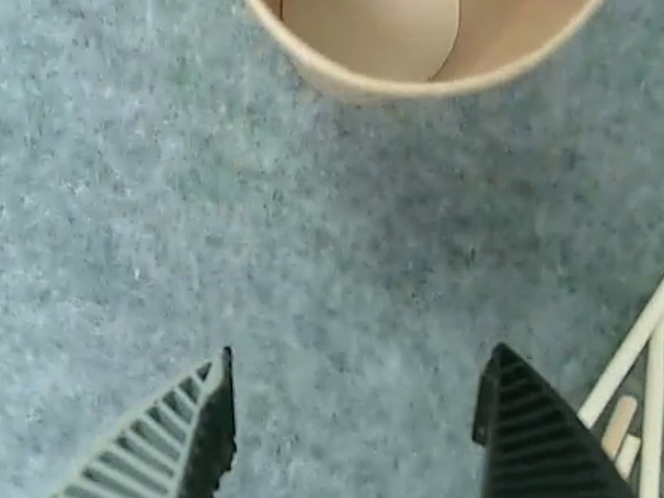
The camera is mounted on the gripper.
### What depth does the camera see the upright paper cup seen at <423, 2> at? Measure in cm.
21.9

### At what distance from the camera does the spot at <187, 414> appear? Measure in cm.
11.1

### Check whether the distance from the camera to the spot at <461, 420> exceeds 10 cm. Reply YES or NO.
YES.

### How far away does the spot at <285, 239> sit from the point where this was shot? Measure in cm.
21.3

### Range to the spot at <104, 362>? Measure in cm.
21.1

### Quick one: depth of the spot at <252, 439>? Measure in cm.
21.6

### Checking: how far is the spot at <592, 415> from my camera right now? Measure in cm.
22.3

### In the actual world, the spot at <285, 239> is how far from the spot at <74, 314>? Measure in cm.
7.1

